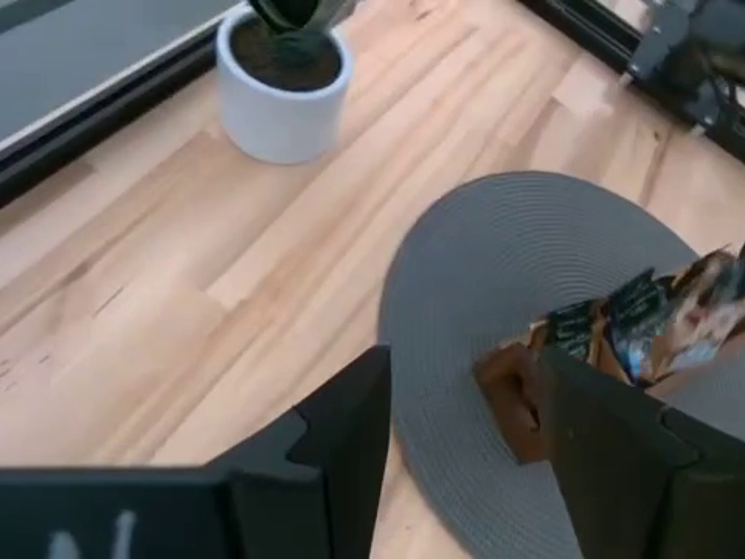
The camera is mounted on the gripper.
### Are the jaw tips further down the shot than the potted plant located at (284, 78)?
Yes

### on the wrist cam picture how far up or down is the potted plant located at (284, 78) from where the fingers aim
Up 7.1 cm

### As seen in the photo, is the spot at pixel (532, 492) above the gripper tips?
No

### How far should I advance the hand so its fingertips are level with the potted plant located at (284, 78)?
28.2 cm

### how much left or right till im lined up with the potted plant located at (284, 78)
Left 10.6 cm

